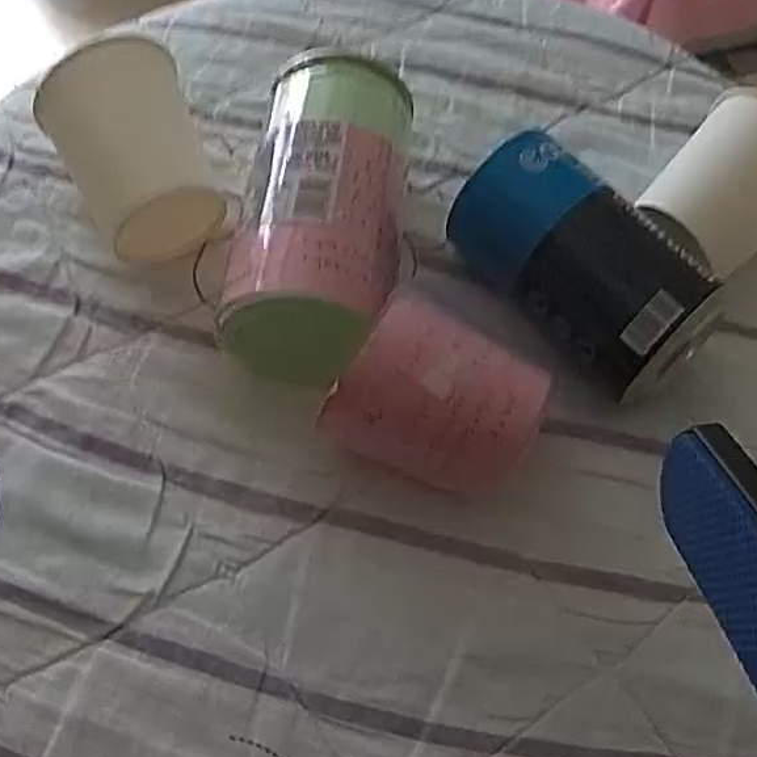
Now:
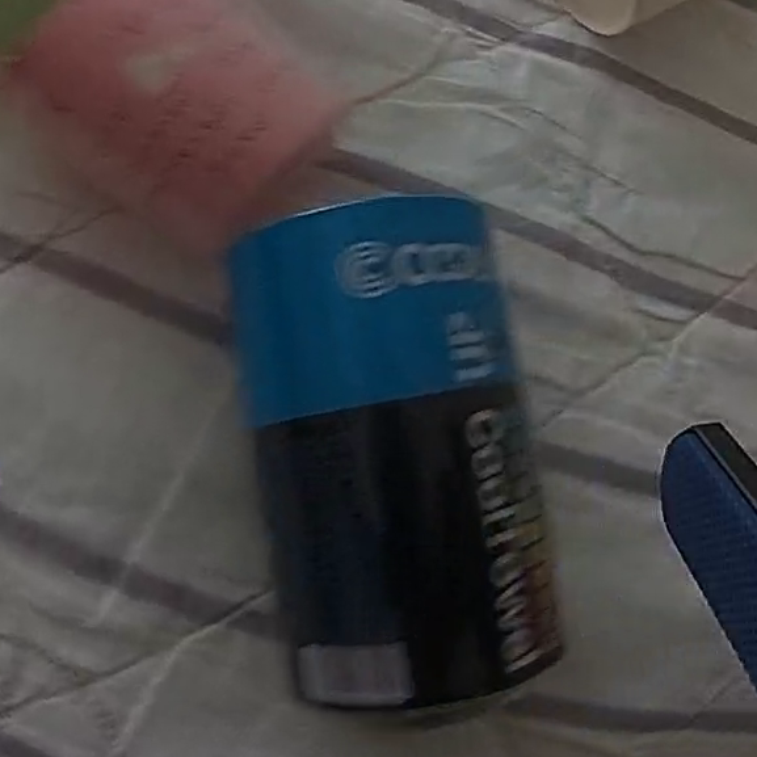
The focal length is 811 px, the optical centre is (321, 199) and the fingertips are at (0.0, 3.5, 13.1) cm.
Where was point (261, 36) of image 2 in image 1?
[487, 343]
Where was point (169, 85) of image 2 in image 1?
[450, 390]
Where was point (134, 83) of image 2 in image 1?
[429, 392]
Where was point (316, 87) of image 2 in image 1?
[532, 374]
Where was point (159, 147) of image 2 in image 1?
[449, 433]
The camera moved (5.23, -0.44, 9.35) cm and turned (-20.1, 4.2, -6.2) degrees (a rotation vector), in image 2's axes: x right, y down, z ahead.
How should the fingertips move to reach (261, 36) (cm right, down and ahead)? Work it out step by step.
In image 1: (487, 343)
Lens distortion: small
Without the rotation = (487, 343) rotated by (20.1, -4.2, 6.2) degrees = (424, 70)
Disparity in x = 424 - 261 = 163 px
Pixels from centre = 424 - 321 = 103 px
Depth = (focal length * move right - pixels from centre * move ahead) / disparity = (811 * 5.23 - 103 * 9.35) / 163 = (4241.53 - 963.05) / 163 = 3278.48 / 163 = 20.1 cm
Right of the camera = (x - centre x) * depth / focal length = (261 - 321) * 20.1 / 811 = -1.5 cm
Down from the camera = (y - centre y) * depth / focal length = (36 - 199) * 20.1 / 811 = -4.0 cm
Offset = (right, down, depth) - fingertips = (-1.5, -4.0, 20.1) - (0.0, 3.5, 13.1) = (-1.5, -7.5, 7.0) cm
Between the fingers? no
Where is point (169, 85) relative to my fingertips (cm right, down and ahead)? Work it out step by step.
In image 1: (450, 390)
Lens distortion: small
Without the rotation = (450, 390) rotated by (20.1, -4.2, 6.2) degrees = (382, 111)
Disparity in x = 382 - 169 = 213 px
Pixels from centre = 382 - 321 = 61 px
Depth = (focal length * move right - pixels from centre * move ahead) / disparity = (811 * 5.23 - 61 * 9.35) / 213 = (4241.53 - 570.35) / 213 = 3671.18 / 213 = 17.2 cm
Right of the camera = (x - centre x) * depth / focal length = (169 - 321) * 17.2 / 811 = -3.2 cm
Down from the camera = (y - centre y) * depth / focal length = (85 - 199) * 17.2 / 811 = -2.4 cm
Offset = (right, down, depth) - fingertips = (-3.2, -2.4, 17.2) - (0.0, 3.5, 13.1) = (-3.2, -5.9, 4.1) cm
Between the fingers? no
